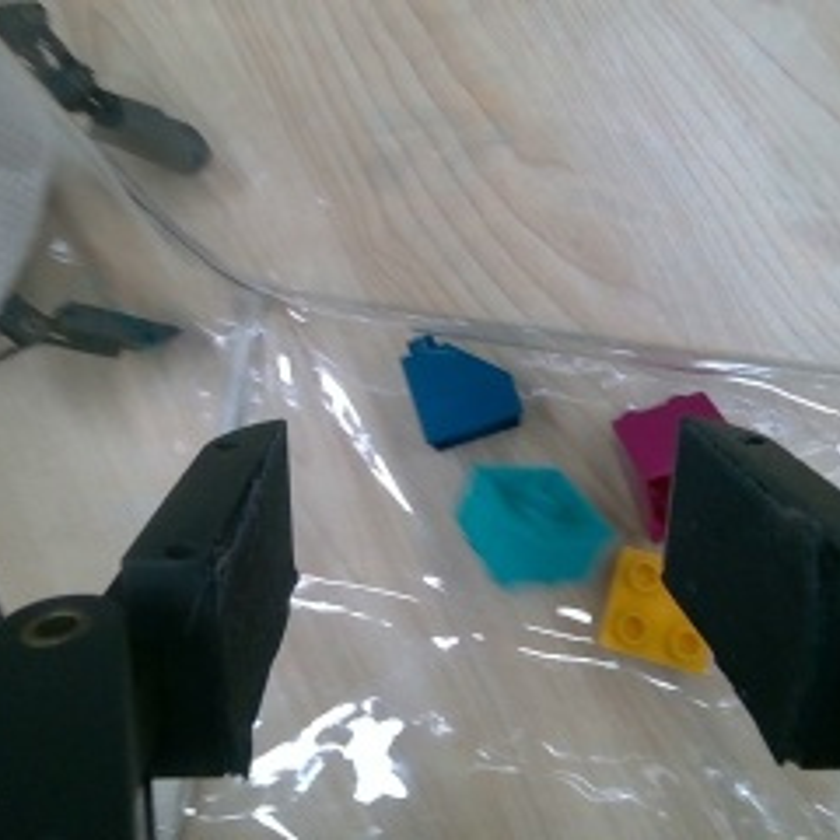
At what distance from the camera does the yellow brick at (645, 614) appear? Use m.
~0.228 m
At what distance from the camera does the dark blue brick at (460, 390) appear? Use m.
~0.233 m
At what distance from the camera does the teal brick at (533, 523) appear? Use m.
~0.238 m
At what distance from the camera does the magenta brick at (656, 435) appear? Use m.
~0.236 m
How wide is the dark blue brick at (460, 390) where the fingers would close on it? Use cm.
~2.8 cm
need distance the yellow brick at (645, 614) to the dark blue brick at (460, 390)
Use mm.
~87 mm
